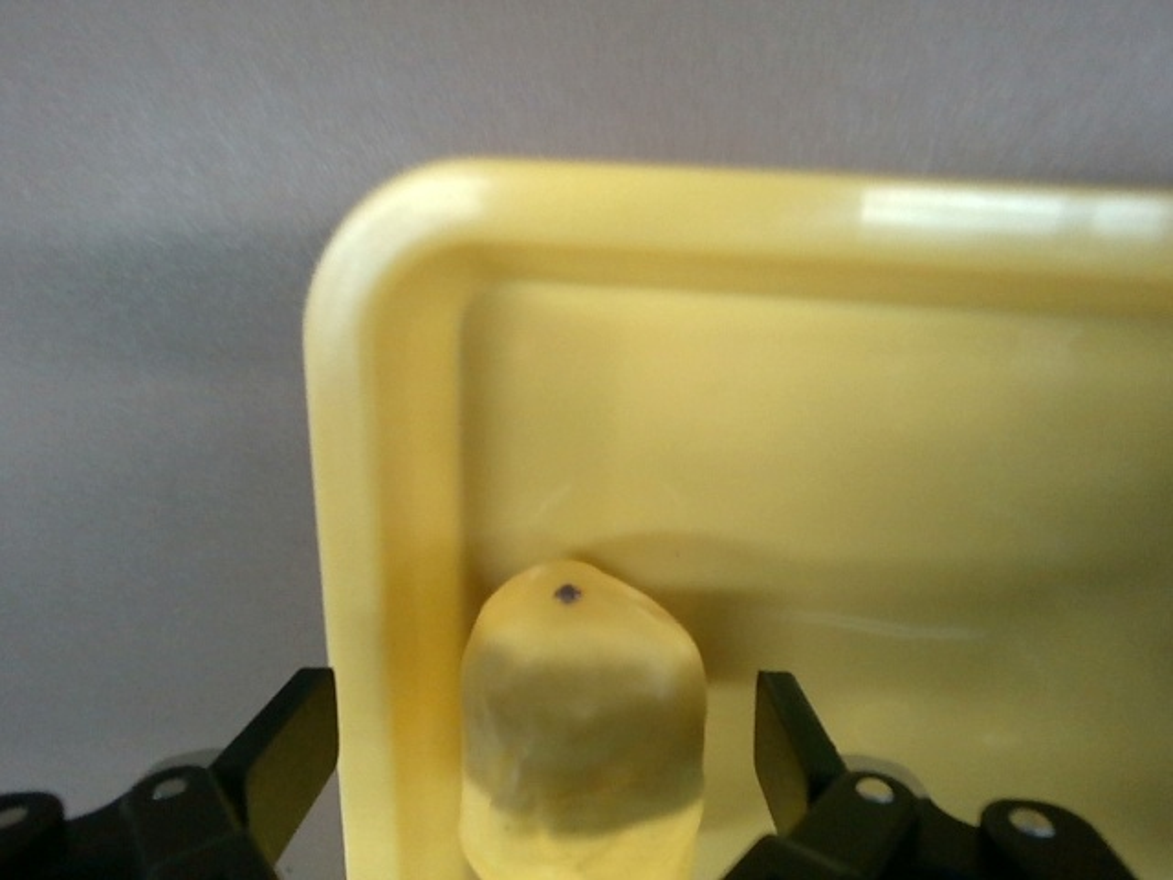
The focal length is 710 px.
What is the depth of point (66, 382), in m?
0.188
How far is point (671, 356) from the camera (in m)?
0.164
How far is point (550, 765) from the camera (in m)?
0.146
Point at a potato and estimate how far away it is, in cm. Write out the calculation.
Location: (583, 725)
Endpoints: (462, 719), (703, 722)
Size in pixels = √((703 - 462)² + (722 - 719)²) = 241 px
Actual size ≈ 5.3 cm
Distance = focal length · actual size / size in pixels = 710 · 5.3 / 241 = 15.6 cm
